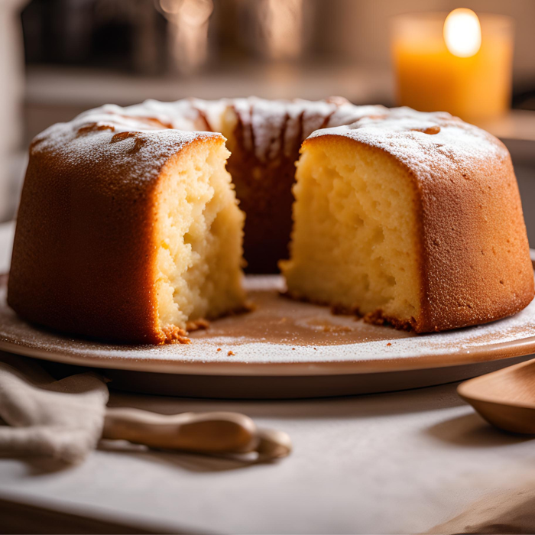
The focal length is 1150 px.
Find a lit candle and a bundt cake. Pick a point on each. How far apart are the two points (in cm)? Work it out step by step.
Lit candle: at (453, 63), depth ≈ 76.0 cm
Bundt cake: at (183, 216), depth ≈ 50.5 cm
Difference across the image ≈ 19.6 cm
Depth difference = 76.0 - 50.5 = 25.5 cm
Distance = sqrt(difference across the image^2 + depth difference^2) = sqrt(19.6^2 + 25.5^2) = 32.2 cm
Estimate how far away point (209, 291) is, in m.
0.539
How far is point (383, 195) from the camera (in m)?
0.502
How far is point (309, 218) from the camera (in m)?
0.575
